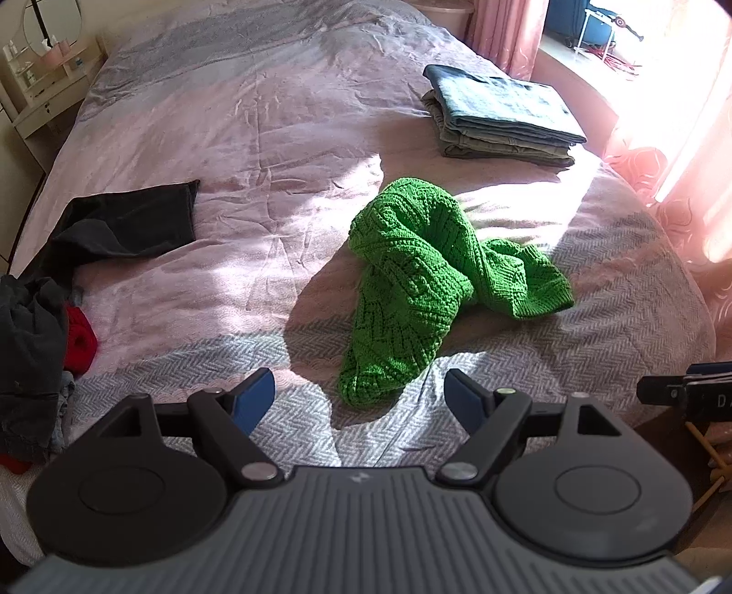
Would you say point (x=612, y=98) sits under 700 mm away from the camera? True or false? -> false
Any idea how far point (x=292, y=217) is from point (x=231, y=209)? Give it in millimeters. Roughly is fine. -> 117 mm
From the camera, how far is point (x=407, y=223)? Give it in millimeters. Roughly is fine. -> 406 mm
Which of the two, point (x=437, y=221) or point (x=292, y=217), is further from the camera? -> point (x=292, y=217)
Which is farther from the spot the photo was taken from, point (x=244, y=324) or point (x=231, y=209)? -> point (x=231, y=209)
What depth would a depth sensor at the camera report for point (x=259, y=147)? Give it in millimeters. Roughly is fine. -> 654 mm
